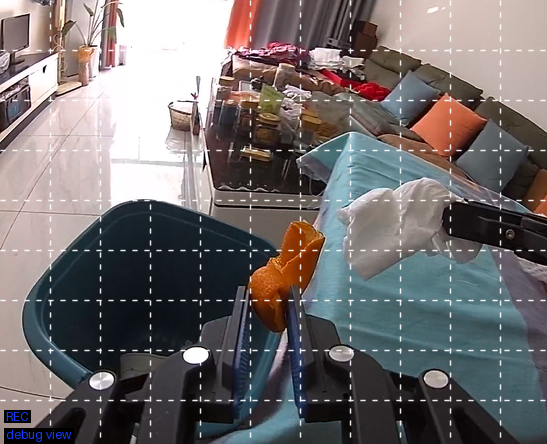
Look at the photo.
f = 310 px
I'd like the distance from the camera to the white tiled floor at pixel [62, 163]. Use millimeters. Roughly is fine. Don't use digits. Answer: One thousand three hundred seventy-four millimetres.
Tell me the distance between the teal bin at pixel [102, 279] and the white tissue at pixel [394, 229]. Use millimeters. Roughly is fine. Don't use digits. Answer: Two hundred sixty millimetres.
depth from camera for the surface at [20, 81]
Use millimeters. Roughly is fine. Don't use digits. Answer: One thousand three hundred twenty-seven millimetres.
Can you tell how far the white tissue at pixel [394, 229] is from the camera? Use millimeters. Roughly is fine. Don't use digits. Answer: One hundred fifty millimetres.
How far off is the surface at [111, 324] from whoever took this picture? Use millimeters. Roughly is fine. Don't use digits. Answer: Two hundred ninety millimetres.
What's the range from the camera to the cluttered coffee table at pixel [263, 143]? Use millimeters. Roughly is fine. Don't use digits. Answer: One thousand sixty-nine millimetres.
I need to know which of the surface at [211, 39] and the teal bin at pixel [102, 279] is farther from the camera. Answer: The surface at [211, 39].
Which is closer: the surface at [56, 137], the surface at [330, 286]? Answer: The surface at [330, 286].
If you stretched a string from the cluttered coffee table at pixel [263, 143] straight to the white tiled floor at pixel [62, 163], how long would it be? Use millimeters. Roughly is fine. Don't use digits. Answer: One thousand one hundred forty-nine millimetres.
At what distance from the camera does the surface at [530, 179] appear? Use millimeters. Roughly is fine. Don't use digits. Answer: One thousand two hundred fifty-five millimetres.
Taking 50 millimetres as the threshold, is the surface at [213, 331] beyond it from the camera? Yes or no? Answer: Yes.
